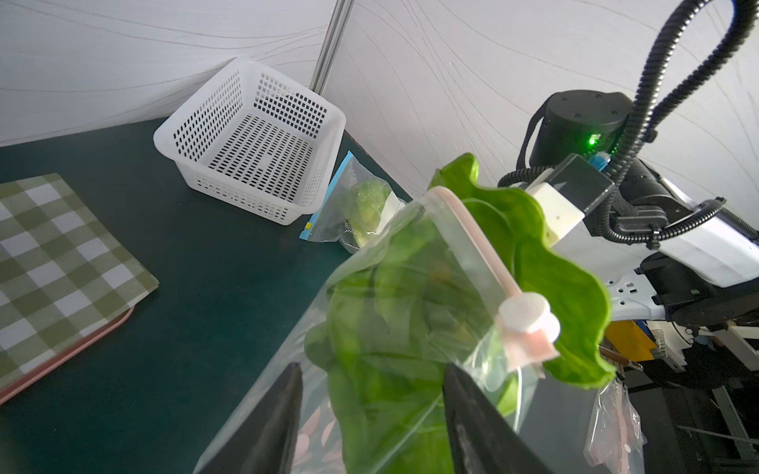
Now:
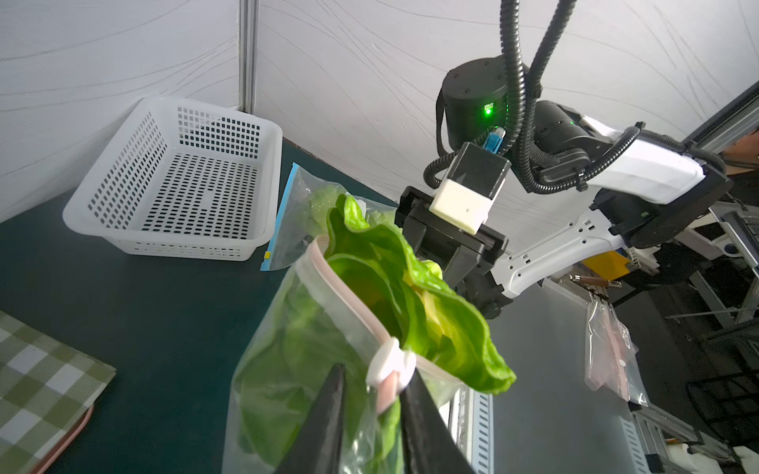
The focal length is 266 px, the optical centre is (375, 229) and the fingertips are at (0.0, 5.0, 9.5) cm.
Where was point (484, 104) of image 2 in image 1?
[590, 132]
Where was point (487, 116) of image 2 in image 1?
[588, 145]
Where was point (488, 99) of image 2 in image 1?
[596, 129]
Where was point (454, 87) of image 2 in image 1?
[562, 109]
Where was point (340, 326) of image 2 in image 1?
[465, 266]
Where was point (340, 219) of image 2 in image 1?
[463, 175]
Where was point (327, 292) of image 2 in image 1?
[456, 231]
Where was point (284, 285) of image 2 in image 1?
[402, 218]
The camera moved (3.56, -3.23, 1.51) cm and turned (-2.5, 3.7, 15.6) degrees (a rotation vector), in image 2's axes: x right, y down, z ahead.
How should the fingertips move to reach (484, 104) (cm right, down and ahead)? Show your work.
Match in image 1: (590, 132)
Lens distortion: small, but non-square pixels can throw off triangulation
Depth ≈ 20.3 cm
Right of the camera ≈ 8.3 cm
Down from the camera ≈ -9.0 cm
From the fingertips = (right, down, depth) - fingertips = (8.3, -9.0, 20.3) - (0.0, 5.0, 9.5) = (8.3, -14.0, 10.8) cm
Between the fingers? no
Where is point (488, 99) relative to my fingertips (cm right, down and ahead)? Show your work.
Match in image 1: (596, 129)
Lens distortion: small, but non-square pixels can throw off triangulation
Depth ≈ 20.1 cm
Right of the camera ≈ 8.5 cm
Down from the camera ≈ -9.2 cm
From the fingertips = (right, down, depth) - fingertips = (8.5, -9.2, 20.1) - (0.0, 5.0, 9.5) = (8.5, -14.2, 10.6) cm
Between the fingers? no
